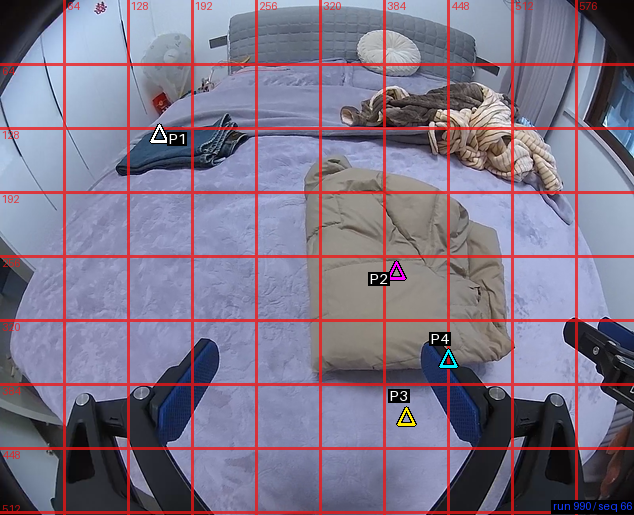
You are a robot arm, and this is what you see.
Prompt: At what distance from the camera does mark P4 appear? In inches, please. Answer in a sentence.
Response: That's 3.5 inches.

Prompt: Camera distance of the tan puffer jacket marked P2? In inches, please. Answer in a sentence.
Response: The camera is 11.3 inches from the tan puffer jacket marked P2.

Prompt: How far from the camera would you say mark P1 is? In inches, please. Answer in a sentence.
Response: Its depth is about 24.8 inches.

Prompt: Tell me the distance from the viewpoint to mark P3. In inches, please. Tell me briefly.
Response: 10.7 inches or so.

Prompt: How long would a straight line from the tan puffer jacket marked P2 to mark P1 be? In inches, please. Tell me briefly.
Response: About 35.3 inches.

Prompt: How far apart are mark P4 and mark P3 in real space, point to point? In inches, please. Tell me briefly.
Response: About 9.9 inches.

